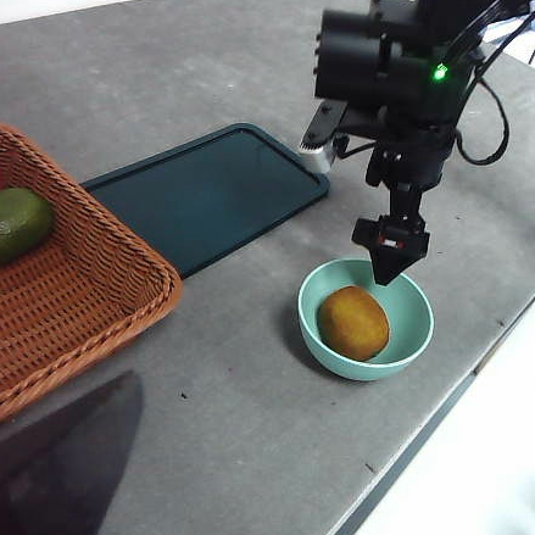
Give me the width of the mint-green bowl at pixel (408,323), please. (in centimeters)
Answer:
Best guess: 11.9 cm.
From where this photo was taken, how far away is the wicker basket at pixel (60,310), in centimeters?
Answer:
Somewhere near 46.5 cm.
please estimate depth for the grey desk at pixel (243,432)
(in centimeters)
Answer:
The grey desk at pixel (243,432) sits about 43.4 cm away.
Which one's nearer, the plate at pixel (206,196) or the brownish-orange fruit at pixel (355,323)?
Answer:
Looks like the brownish-orange fruit.
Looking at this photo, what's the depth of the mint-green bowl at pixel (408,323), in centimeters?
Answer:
It's about 50.6 cm away.
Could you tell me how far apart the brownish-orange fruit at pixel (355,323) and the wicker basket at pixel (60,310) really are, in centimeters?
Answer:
My estimate is 24.7 cm.
